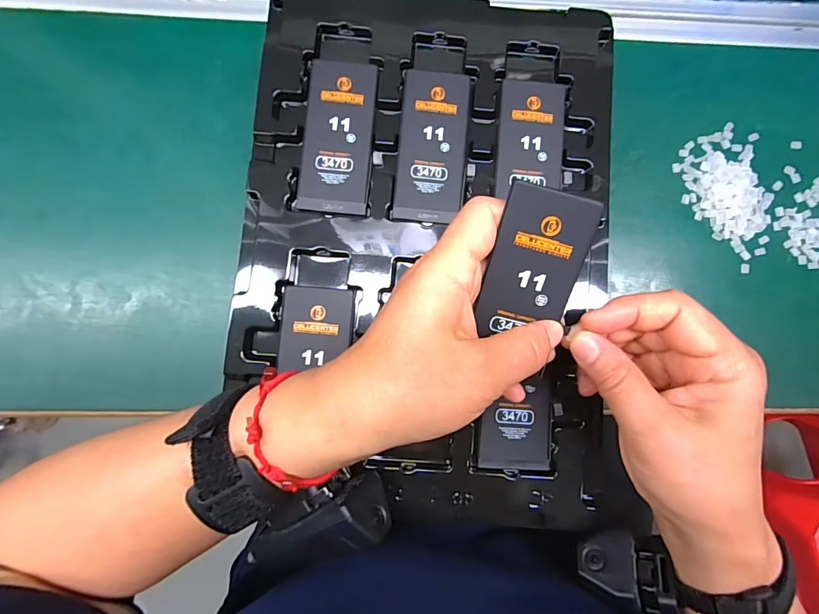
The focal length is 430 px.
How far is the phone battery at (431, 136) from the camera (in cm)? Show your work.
Endpoints: (440, 72), (425, 223)
Physical size ~ 9.8 cm
Apparent size = sqrt((440 - 425)**2 + (223 - 72)**2) = 152 px
Distance = focal length * physical size / apparent size = 430 * 9.8 / 152 = 27.7 cm
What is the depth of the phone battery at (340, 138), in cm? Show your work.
Endpoints: (344, 62), (329, 214)
Physical size ~ 9.7 cm
Apparent size = sqrt((344 - 329)**2 + (214 - 62)**2) = 153 px
Distance = focal length * physical size / apparent size = 430 * 9.7 / 153 = 27.3 cm
